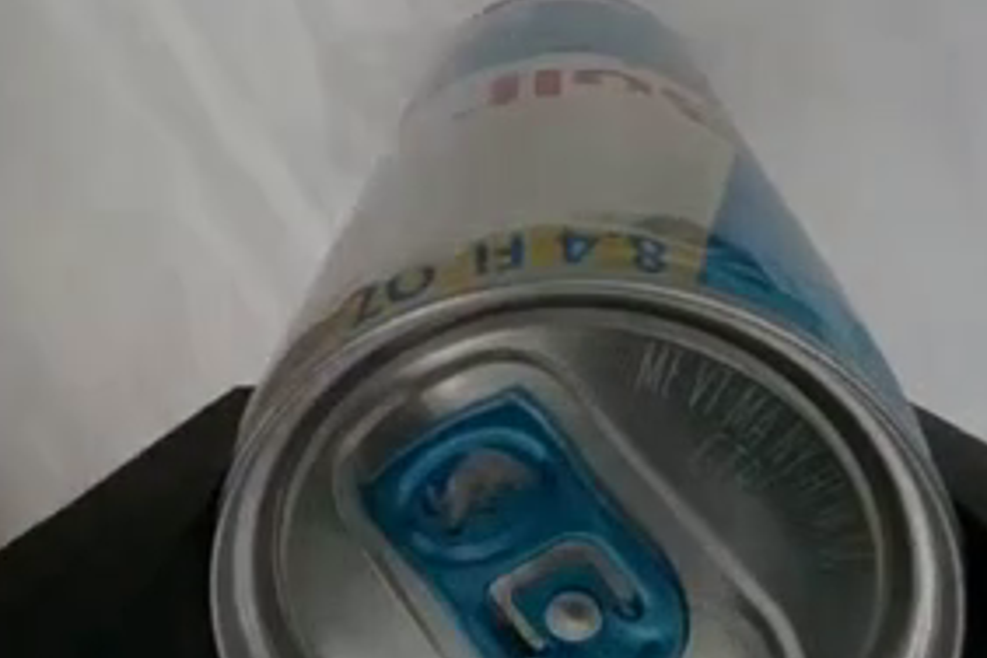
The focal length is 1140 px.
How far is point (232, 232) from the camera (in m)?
0.241
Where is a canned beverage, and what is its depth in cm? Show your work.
Location: (589, 551)
Opposite edges: (246, 419), (911, 419)
Apparent size = 911 - 246 = 665 px
Actual size ≈ 4.4 cm
Distance = focal length · actual size / apparent size = 1140 · 4.4 / 665 = 7.5 cm
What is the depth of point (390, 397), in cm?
7.8
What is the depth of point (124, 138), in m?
0.239
